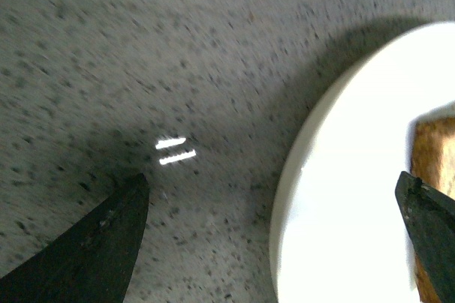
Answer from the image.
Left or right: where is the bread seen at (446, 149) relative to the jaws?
Right.
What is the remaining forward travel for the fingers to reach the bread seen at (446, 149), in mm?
41 millimeters.
